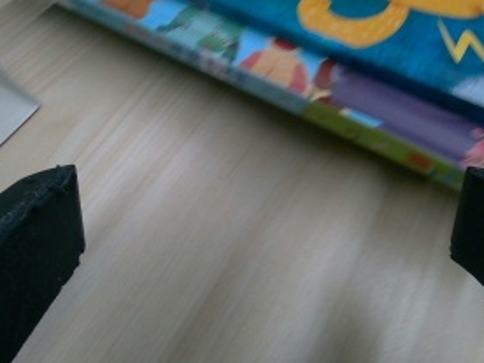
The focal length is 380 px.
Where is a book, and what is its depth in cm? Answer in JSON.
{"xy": [391, 121], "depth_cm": 12.4}
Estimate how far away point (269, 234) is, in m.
0.14
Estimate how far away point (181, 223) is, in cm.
14.6
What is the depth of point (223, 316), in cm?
12.9
